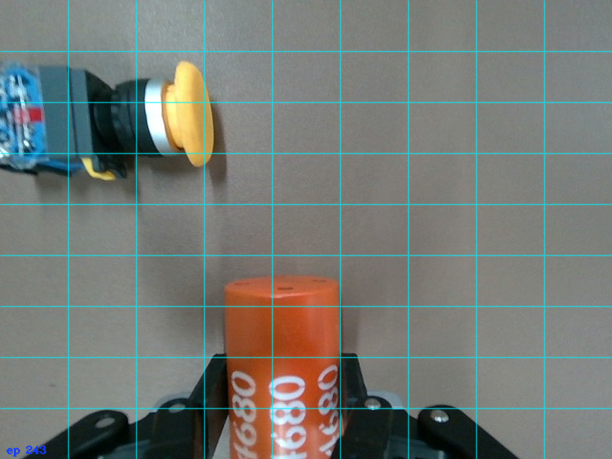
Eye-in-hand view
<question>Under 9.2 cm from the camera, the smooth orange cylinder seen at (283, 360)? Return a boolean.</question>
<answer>false</answer>
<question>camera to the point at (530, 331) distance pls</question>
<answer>18.3 cm, roughly.</answer>
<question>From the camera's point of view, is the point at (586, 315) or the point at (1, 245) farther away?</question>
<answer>The point at (586, 315) is deeper.</answer>
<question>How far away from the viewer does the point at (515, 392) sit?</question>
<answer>18.3 cm or so.</answer>
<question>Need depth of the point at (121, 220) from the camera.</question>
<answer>I'd estimate 16.0 cm.</answer>
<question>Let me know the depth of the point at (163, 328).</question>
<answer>16.2 cm.</answer>
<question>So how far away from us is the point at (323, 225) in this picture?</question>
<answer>Its depth is about 17.0 cm.</answer>
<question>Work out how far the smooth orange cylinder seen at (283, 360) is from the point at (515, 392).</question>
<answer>About 13.0 cm apart.</answer>
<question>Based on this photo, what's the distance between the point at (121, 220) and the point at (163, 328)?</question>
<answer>Just about 5.1 cm.</answer>
